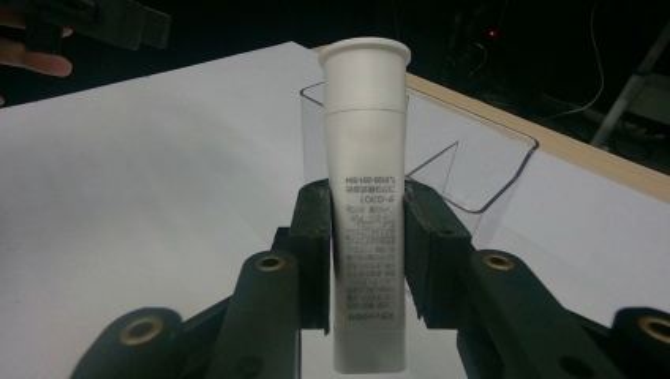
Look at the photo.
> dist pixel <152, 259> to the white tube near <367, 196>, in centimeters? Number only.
21.2
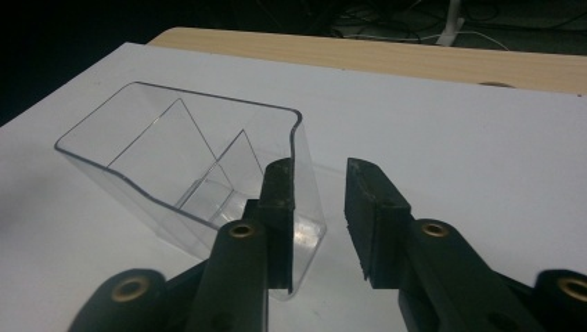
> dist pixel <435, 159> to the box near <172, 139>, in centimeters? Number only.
19.1
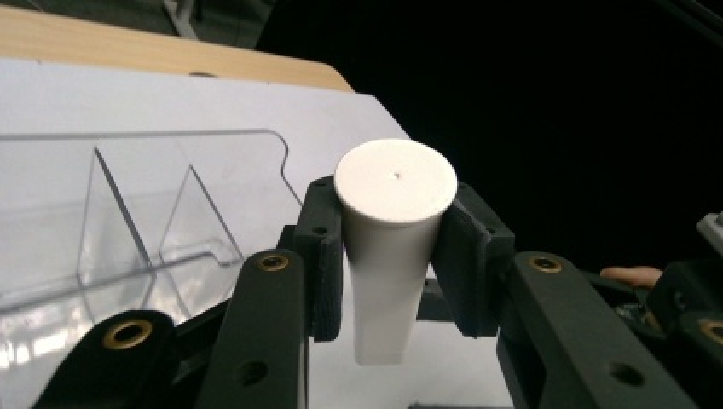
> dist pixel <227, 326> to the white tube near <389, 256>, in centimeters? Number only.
4.9
